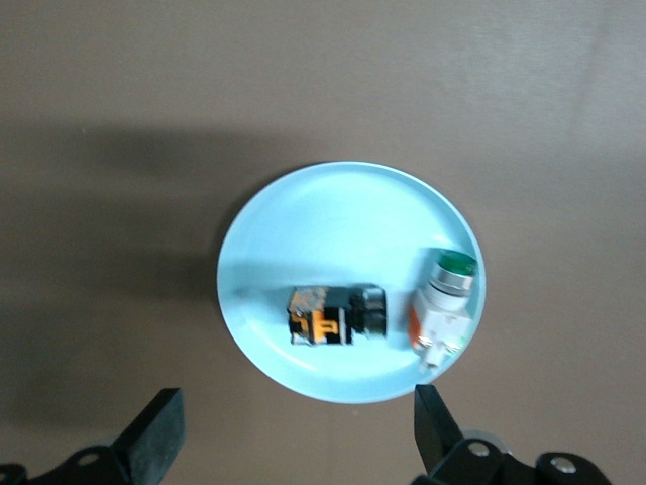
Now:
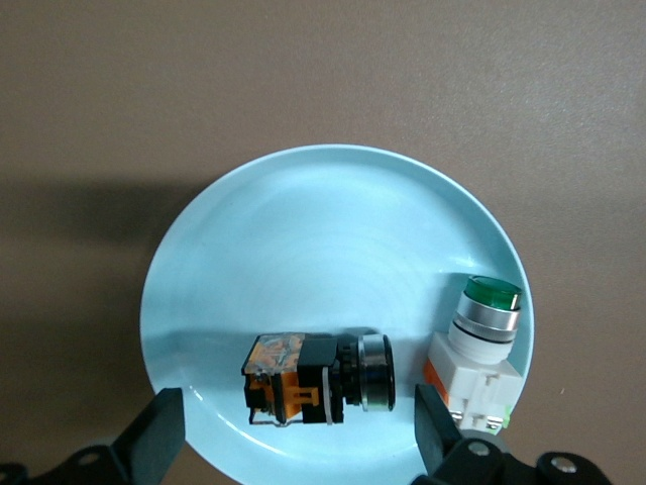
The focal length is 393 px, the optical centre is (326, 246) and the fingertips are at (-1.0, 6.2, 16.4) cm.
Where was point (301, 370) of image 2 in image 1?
[326, 310]
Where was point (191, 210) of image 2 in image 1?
[252, 203]
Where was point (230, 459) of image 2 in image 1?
[276, 369]
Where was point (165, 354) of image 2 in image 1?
[231, 298]
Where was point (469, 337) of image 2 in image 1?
[438, 292]
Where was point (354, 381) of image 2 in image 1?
[361, 318]
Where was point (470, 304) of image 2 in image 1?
[441, 270]
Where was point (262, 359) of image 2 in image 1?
[300, 302]
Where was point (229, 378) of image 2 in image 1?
[274, 315]
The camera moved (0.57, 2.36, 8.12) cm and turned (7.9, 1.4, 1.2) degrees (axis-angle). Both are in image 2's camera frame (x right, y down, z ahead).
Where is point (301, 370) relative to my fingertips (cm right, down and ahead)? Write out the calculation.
Same point in image 1: (326, 310)
Lens distortion: small
With the camera's turn undone = (326, 310) rotated by (-7.9, -1.4, -1.2) degrees = (318, 367)
Disparity in x = 318 - 301 = 17 px
Pixels from centre = 318 - 326 = -8 px
Depth = (focal length · move right - pixels from centre · move ahead) / disparity = (393 · 0.57 - (-8) · 8.12) / 17 = (224.01 - (-64.96)) / 17 = 288.97 / 17 = 17.0 cm
Right of the camera = (x - centre x) · depth / focal length = (301 - 326) · 17.0 / 393 = -1.1 cm
Down from the camera = (y - centre y) · depth / focal length = (370 - 246) · 17.0 / 393 = 5.4 cm
Offset = (right, down, depth) - fingertips = (-1.1, 5.4, 17.0) - (-1.0, 6.2, 16.4) = (-0.1, -0.8, 0.6) cm
Between the fingers? maybe
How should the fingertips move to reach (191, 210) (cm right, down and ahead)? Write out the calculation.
Same point in image 1: (252, 203)
Lens distortion: small
With the camera's turn undone = (252, 203) rotated by (-7.9, -1.4, -1.2) degrees = (242, 259)
Disparity in x = 242 - 191 = 51 px
Pixels from centre = 242 - 326 = -84 px
Depth = (focal length · move right - pixels from centre · move ahead) / disparity = (393 · 0.57 - (-84) · 8.12) / 51 = (224.01 - (-682.08)) / 51 = 906.09 / 51 = 17.8 cm
Right of the camera = (x - centre x) · depth / focal length = (191 - 326) · 17.8 / 393 = -6.1 cm
Down from the camera = (y - centre y) · depth / focal length = (210 - 246) · 17.8 / 393 = -1.6 cm
Offset = (right, down, depth) - fingertips = (-6.1, -1.6, 17.8) - (-1.0, 6.2, 16.4) = (-5.1, -7.8, 1.4) cm
Between the fingers? no
